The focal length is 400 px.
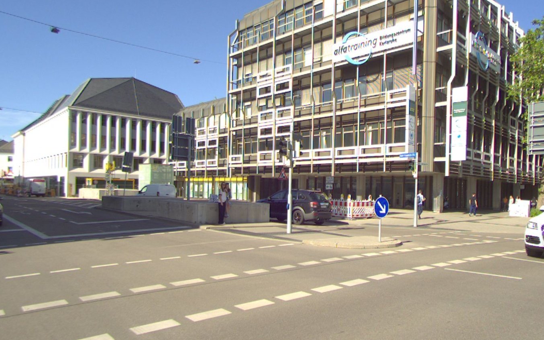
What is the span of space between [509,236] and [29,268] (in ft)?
52.0

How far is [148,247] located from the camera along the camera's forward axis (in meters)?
10.2

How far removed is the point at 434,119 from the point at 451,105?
1.47 metres

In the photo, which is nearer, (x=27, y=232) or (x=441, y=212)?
(x=27, y=232)

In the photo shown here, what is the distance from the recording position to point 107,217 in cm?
1904

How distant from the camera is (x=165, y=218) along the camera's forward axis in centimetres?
1739

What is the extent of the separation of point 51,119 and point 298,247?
234 ft

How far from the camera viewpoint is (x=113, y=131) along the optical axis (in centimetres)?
6540

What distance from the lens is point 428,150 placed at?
2960cm

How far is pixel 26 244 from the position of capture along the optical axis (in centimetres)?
1098

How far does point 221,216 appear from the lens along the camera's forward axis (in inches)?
636

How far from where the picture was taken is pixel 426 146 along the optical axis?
29.6m

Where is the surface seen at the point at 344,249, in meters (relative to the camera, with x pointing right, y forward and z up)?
(1.84, 9.99, -1.95)

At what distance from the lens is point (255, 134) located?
4374cm

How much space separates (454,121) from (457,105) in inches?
44.0

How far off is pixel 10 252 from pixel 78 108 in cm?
5800

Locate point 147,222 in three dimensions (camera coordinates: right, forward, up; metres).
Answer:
(-5.21, 16.81, -2.14)

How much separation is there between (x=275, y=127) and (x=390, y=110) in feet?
39.7

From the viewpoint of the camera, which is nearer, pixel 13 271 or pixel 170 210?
pixel 13 271

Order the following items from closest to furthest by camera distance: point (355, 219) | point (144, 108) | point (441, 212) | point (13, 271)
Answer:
point (13, 271)
point (355, 219)
point (441, 212)
point (144, 108)

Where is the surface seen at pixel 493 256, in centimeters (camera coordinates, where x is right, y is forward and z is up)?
(525, 921, -197)

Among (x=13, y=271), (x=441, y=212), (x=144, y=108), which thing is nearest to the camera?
(x=13, y=271)

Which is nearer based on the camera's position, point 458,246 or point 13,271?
point 13,271
